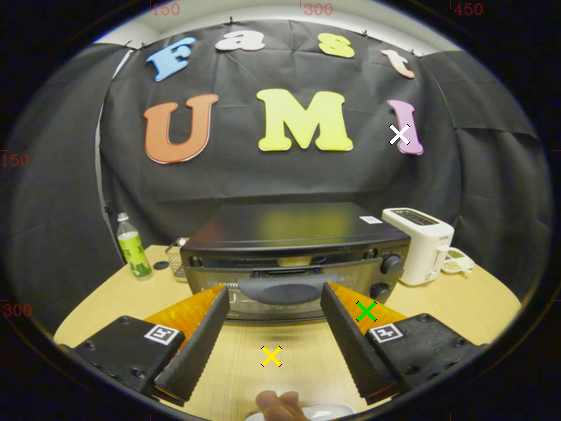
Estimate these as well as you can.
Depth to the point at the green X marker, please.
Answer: Estimated at 9.2 centimetres.
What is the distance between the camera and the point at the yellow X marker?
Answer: The camera is 20.6 centimetres from the point at the yellow X marker.
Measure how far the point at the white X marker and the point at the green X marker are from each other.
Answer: My estimate is 82.8 centimetres.
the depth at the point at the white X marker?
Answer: Roughly 63.3 centimetres from the viewpoint.
